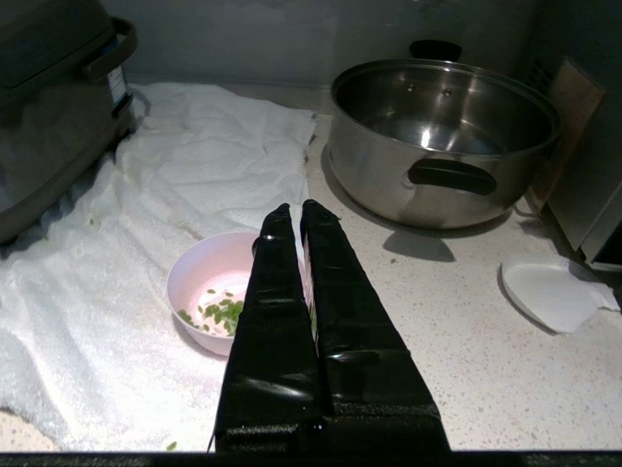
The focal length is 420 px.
Prompt: For a two-finger grasp, how wide is the pot seen at (445, 130)?
a) 34.3cm
b) 22.8cm
c) 51.5cm
Response: b)

Prompt: In terms of distance to the camera, which is greater: the bowl seen at (208, 274) or the pot seen at (445, 130)?
a) the pot
b) the bowl
Response: a)

